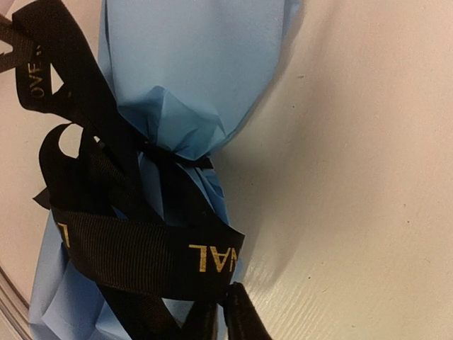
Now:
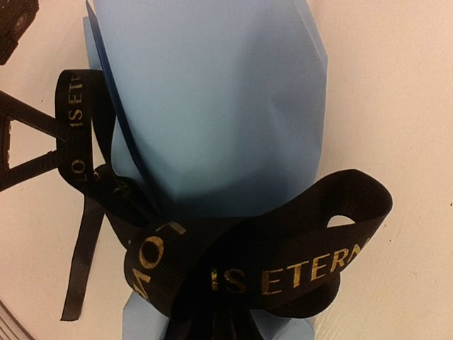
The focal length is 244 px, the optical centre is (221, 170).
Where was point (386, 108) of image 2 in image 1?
[414, 86]
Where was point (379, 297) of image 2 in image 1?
[392, 281]
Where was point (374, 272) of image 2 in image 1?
[390, 253]
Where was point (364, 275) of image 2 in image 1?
[380, 255]
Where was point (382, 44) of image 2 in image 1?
[413, 26]
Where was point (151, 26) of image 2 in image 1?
out of view
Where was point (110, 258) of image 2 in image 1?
hidden
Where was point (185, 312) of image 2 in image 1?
on the gripper
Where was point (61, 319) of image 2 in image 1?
hidden
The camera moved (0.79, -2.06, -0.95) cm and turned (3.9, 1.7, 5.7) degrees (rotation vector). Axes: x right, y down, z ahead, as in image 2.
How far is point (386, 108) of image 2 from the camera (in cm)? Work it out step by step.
Match in image 1: (414, 86)
Lens distortion: too large to triangulate
Estimated depth ≈ 16.1 cm
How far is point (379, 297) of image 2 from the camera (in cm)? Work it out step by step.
Match in image 1: (392, 281)
Lens distortion: too large to triangulate
Estimated depth ≈ 14.8 cm
